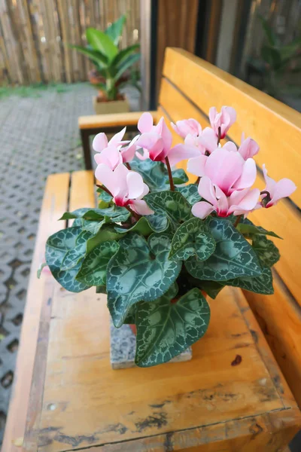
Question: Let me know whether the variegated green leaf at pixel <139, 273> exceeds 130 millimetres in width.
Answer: nope

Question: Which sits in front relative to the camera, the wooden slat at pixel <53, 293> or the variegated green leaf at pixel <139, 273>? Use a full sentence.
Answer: Comparing the wooden slat at pixel <53, 293> with the variegated green leaf at pixel <139, 273>, the nearer to the camera is the variegated green leaf.

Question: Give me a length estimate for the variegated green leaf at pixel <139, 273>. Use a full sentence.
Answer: The real-world length of the variegated green leaf at pixel <139, 273> comes to approximately 0.118 metres.

